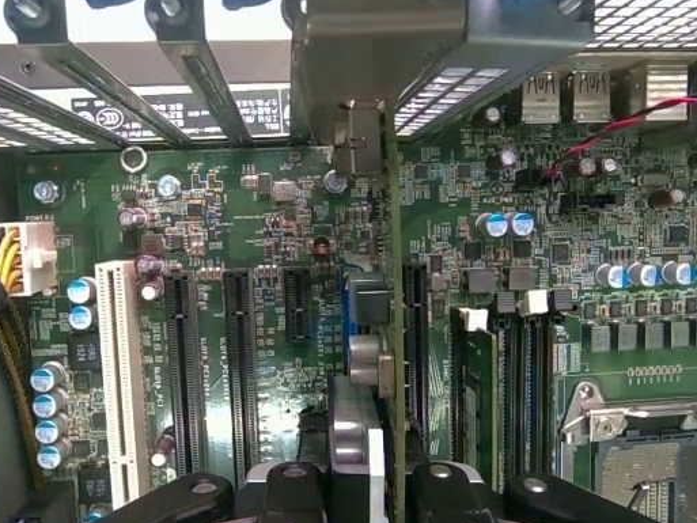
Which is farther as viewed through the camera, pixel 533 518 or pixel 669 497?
pixel 669 497

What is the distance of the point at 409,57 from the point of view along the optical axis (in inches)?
3.71

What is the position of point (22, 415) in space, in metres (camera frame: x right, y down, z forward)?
(-0.114, 0.054, 0.181)

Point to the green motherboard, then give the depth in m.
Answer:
(235, 203), 0.188 m

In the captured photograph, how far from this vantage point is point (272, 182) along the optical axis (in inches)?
7.44

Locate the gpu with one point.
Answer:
(368, 381)

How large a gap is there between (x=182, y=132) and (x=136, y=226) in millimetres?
42

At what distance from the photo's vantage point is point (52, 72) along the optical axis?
95mm

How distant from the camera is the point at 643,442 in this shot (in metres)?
0.21

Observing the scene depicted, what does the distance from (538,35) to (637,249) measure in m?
0.15

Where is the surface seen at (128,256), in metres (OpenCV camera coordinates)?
(-0.077, -0.002, 0.185)

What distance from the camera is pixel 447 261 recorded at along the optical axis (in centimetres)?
19.8

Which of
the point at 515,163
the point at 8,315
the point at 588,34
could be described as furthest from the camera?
the point at 515,163

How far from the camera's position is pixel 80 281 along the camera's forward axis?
176mm

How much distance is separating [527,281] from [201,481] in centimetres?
13.9

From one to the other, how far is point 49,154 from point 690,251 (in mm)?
238

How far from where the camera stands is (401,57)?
0.309 ft

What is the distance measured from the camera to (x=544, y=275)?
202 millimetres

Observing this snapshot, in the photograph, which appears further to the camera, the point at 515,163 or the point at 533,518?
the point at 515,163
